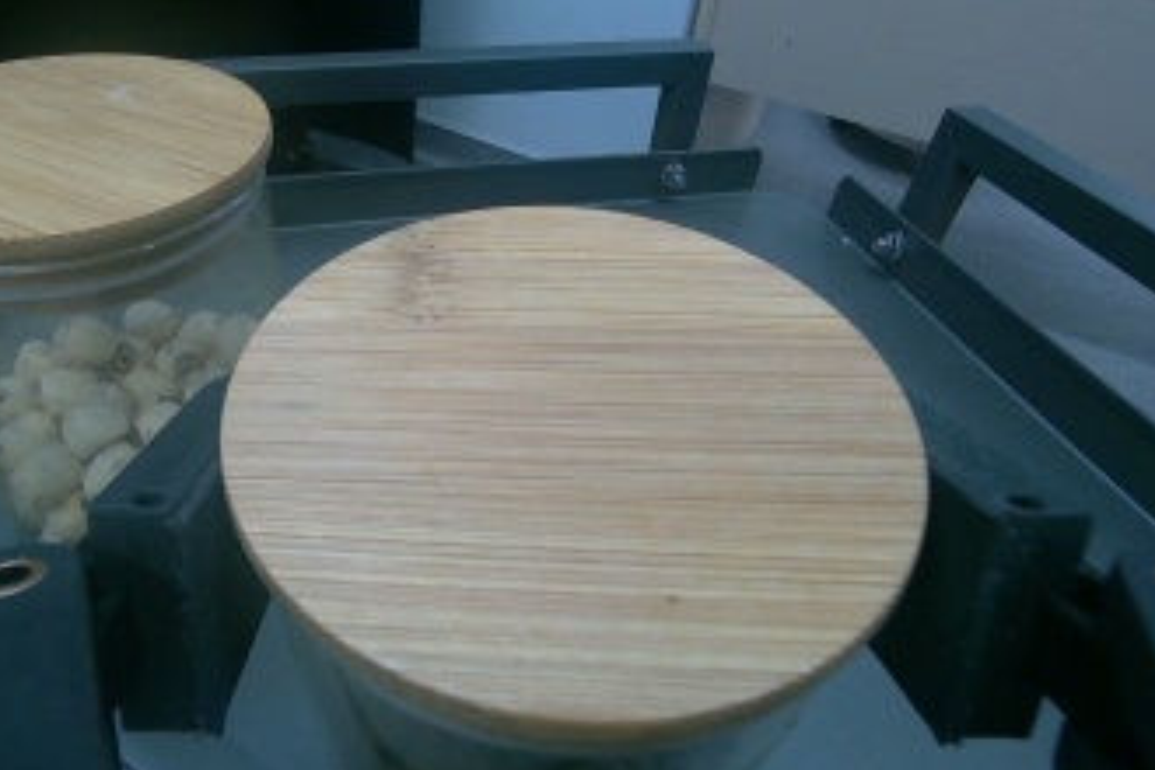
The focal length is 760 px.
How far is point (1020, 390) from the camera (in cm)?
20.4
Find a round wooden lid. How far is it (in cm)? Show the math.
Location: (575, 481)
Endpoints: (225, 476), (925, 476)
Size in the image = 925 − 225 = 700 px
Physical size ≈ 5.2 cm
Distance from the camera = focal length × physical size / size in the image = 760 × 5.2 / 700 = 5.6 cm
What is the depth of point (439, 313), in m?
0.069
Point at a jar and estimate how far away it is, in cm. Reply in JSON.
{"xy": [40, 183], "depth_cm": 10.6}
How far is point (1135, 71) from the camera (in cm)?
108.4
